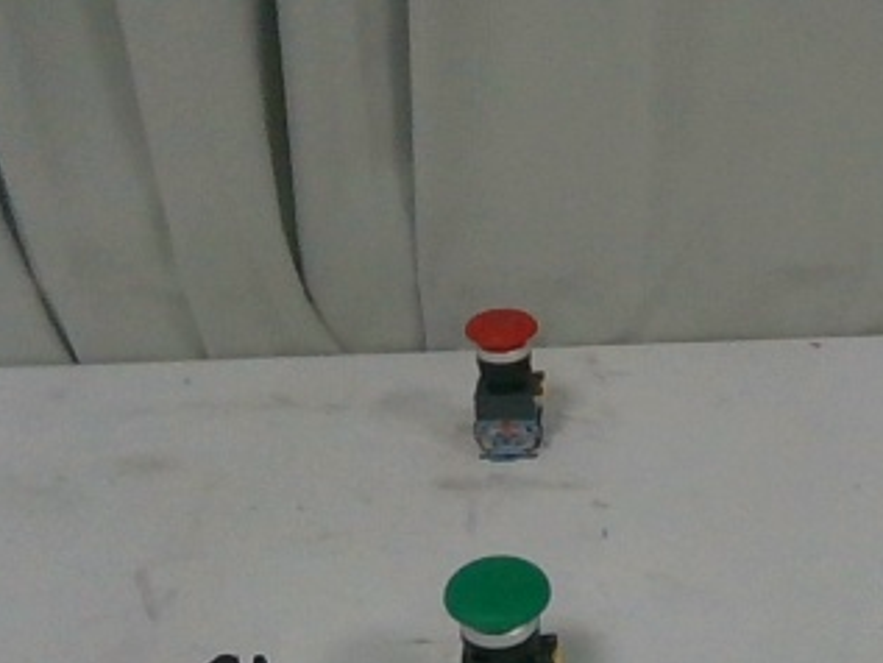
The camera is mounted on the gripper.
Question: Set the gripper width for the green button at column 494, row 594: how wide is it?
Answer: Approximately 4 centimeters.

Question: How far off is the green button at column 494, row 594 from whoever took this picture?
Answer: Depth: 39 centimeters.

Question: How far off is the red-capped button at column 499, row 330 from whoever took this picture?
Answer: The red-capped button at column 499, row 330 sits about 58 centimeters away.

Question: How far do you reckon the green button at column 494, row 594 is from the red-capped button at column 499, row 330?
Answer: I get 21 centimeters.

